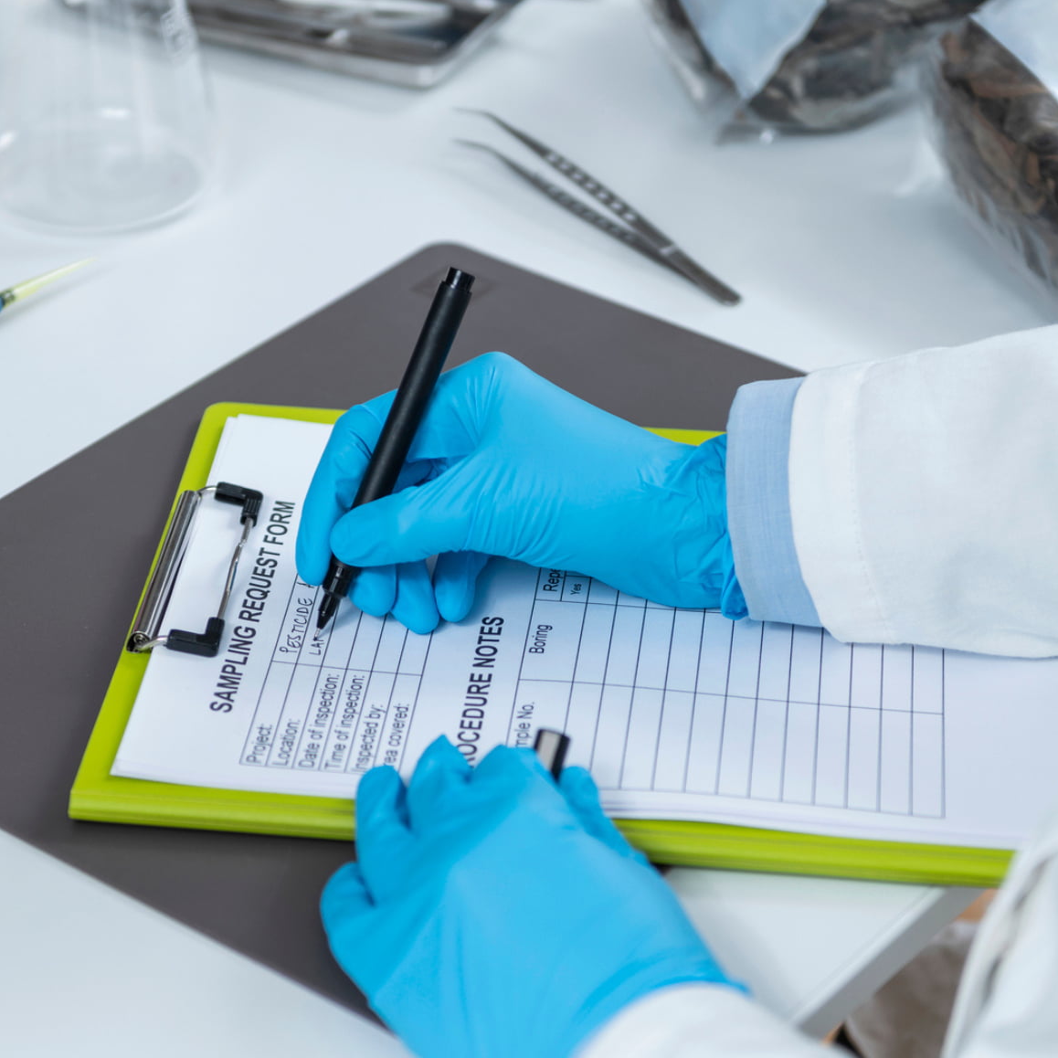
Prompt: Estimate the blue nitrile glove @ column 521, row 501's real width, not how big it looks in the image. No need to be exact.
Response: ~0.08 meters.

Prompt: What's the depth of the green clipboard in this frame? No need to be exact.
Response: ~0.67 meters.

